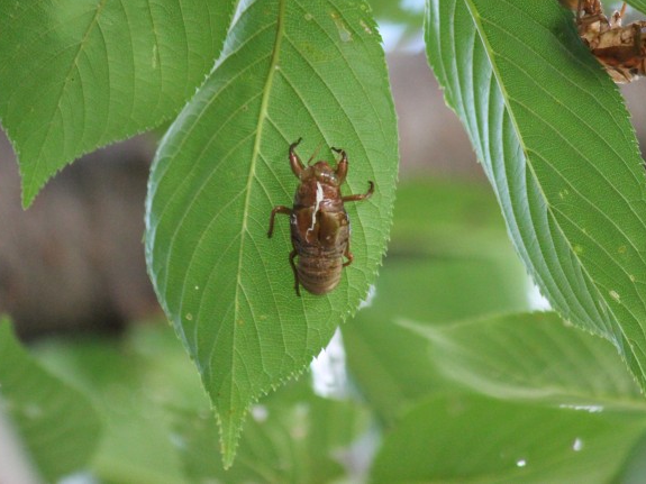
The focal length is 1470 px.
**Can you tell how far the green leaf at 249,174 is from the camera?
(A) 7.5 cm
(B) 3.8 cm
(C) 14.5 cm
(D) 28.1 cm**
D

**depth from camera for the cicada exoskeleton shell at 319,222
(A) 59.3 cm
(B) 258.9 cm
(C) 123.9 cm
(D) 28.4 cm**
D

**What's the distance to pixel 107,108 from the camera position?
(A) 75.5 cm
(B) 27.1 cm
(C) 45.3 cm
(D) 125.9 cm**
B

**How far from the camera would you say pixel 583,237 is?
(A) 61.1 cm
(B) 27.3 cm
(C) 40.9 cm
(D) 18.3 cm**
B

